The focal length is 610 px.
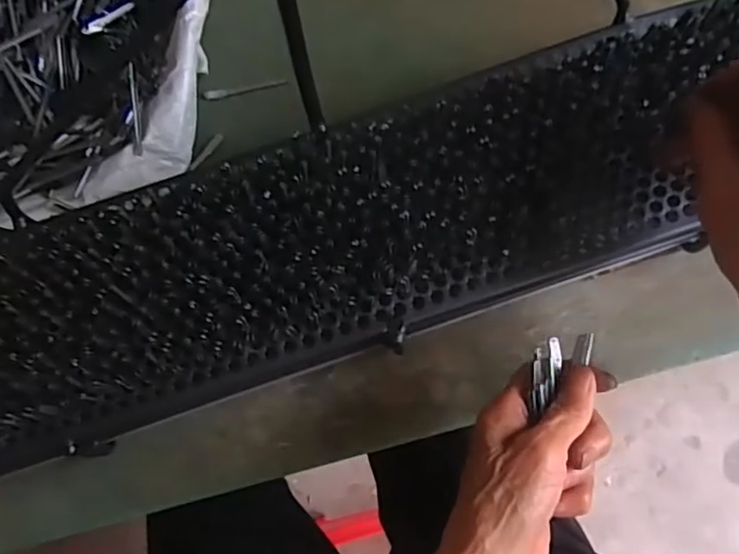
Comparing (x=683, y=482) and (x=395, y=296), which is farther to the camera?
(x=683, y=482)

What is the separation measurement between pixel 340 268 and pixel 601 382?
16.2cm

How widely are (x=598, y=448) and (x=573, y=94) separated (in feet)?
0.70

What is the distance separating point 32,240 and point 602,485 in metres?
0.88

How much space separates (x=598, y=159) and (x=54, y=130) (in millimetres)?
399

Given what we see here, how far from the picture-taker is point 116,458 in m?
0.43

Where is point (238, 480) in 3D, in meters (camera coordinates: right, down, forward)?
(-0.092, 0.145, 0.426)

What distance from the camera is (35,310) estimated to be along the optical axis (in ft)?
1.24

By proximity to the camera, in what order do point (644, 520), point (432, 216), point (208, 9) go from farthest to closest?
point (644, 520)
point (208, 9)
point (432, 216)

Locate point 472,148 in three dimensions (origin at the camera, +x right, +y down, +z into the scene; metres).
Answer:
(0.062, -0.076, 0.377)

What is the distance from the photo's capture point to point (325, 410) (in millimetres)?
424

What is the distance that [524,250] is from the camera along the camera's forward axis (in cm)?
36.3

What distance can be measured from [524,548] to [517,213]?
0.19 meters

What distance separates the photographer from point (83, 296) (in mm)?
376

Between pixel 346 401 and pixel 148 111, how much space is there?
0.835 feet

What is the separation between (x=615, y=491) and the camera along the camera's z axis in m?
0.95

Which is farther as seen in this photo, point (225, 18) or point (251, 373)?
point (225, 18)

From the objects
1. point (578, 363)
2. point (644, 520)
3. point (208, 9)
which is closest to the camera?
point (578, 363)

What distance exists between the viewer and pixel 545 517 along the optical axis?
11.12 inches

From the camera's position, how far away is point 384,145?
1.262 feet

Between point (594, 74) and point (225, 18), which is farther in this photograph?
point (225, 18)

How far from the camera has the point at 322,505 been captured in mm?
977

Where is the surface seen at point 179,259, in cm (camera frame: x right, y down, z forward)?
(-11.5, -0.9, 37.7)
